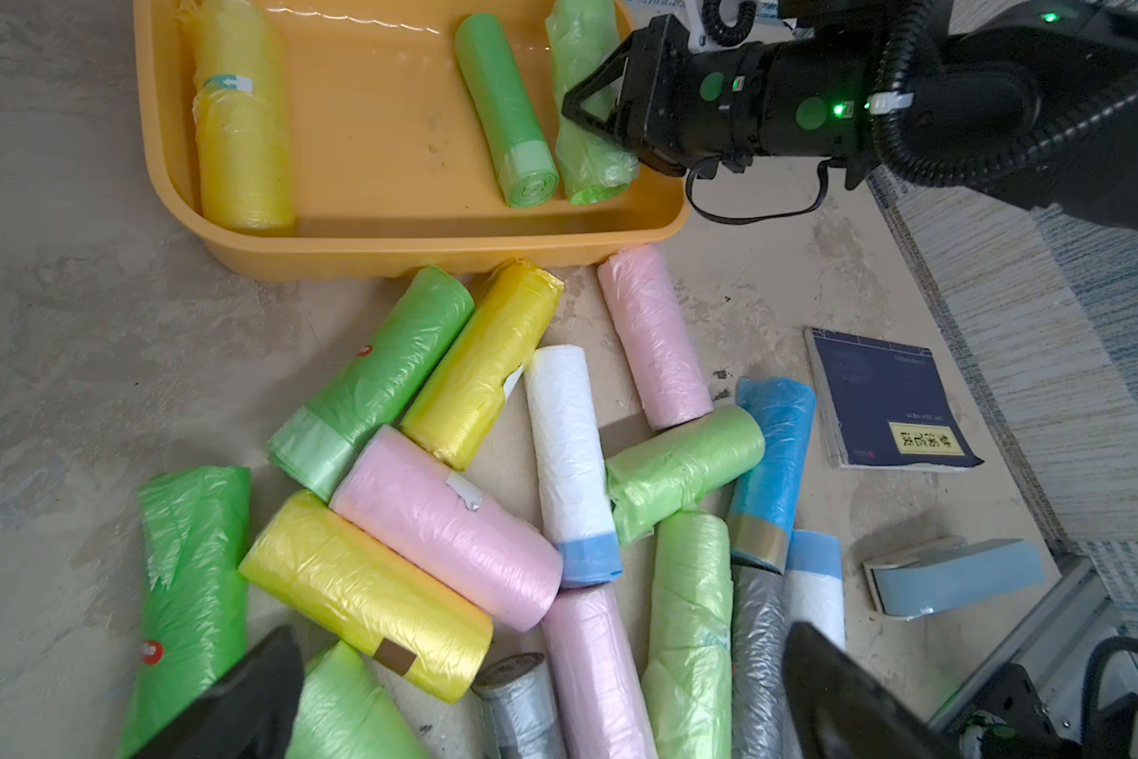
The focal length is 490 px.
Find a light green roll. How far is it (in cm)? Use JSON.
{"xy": [688, 641], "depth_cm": 30.2}
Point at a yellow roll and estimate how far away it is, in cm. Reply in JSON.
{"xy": [313, 562], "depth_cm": 24.1}
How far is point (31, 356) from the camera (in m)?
0.25
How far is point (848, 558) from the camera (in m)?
0.42
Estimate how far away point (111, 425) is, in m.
0.26
